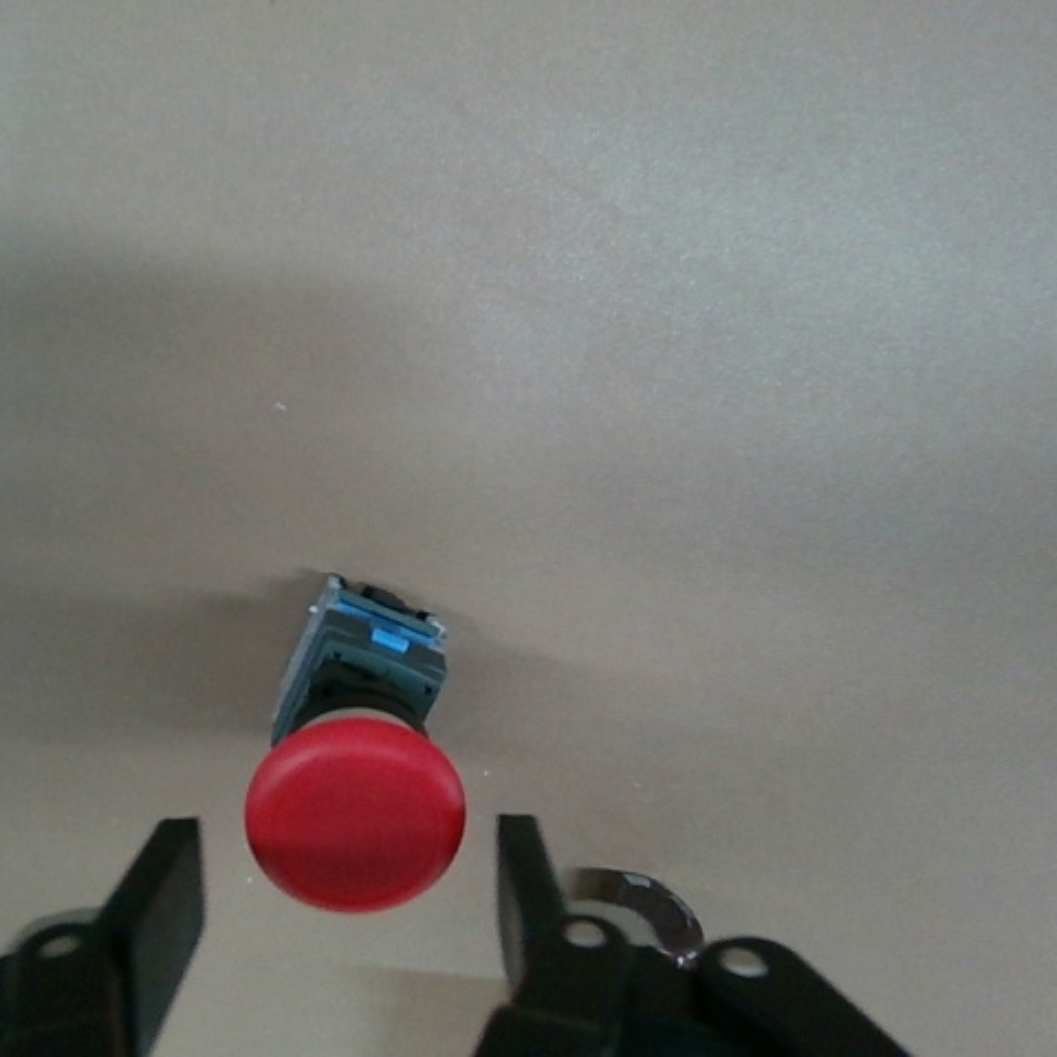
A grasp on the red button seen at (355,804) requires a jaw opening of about 3.8 cm.
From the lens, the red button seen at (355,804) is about 14.7 cm away.
